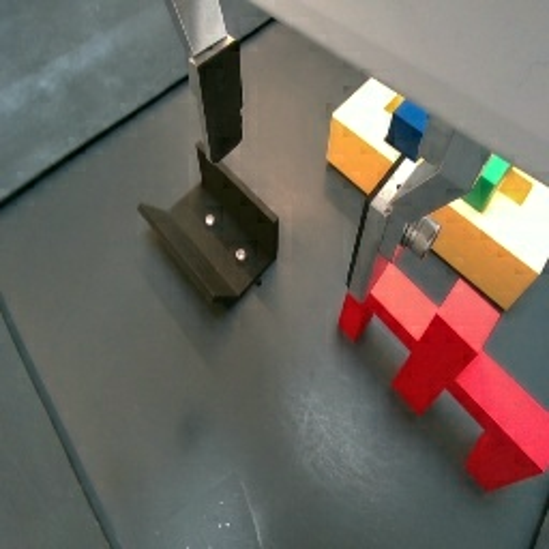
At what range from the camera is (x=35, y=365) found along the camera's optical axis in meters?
0.310

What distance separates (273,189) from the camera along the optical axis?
0.401 metres

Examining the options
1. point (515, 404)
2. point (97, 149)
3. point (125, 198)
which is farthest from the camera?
point (97, 149)

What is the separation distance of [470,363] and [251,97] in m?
0.375

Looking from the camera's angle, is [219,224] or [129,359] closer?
[129,359]

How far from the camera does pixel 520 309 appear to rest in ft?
1.086

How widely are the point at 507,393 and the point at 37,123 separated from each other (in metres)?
0.515

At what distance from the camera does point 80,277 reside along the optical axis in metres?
0.351

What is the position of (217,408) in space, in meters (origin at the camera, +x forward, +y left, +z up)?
(0.293, 0.044, -0.088)

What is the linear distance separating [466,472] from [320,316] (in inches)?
6.08

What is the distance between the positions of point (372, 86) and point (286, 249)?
183mm

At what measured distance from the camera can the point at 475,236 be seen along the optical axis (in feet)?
1.030

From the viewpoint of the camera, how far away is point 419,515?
257 mm

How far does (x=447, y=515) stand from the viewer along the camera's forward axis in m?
0.257

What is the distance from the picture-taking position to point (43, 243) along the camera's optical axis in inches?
14.57

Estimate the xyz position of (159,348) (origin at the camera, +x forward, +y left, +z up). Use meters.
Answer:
(0.317, 0.103, -0.053)

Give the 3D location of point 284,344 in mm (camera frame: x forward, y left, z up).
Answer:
(318, -15, -50)

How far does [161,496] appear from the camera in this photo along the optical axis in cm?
26.4

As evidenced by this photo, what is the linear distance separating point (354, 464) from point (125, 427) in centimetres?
19.5

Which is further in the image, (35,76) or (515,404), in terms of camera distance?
(35,76)

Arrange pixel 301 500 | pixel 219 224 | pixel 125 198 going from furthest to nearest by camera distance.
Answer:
pixel 125 198 > pixel 219 224 > pixel 301 500

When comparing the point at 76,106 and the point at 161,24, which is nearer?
the point at 76,106

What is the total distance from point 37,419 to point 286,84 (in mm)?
427
